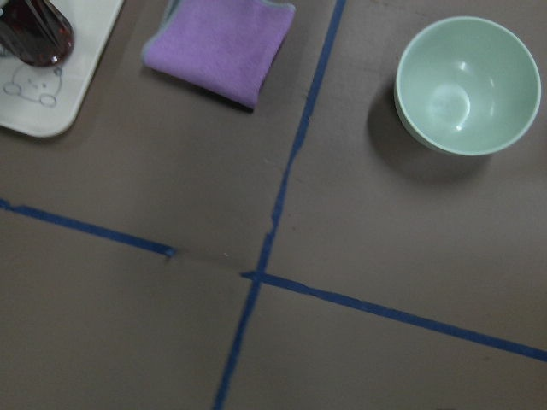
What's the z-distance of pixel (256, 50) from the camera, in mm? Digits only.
409
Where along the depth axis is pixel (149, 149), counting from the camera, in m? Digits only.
0.414
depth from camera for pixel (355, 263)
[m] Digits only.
0.403
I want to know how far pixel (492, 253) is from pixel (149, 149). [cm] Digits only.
37.1
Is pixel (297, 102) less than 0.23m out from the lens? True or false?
false
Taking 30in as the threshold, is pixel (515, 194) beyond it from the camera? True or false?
false
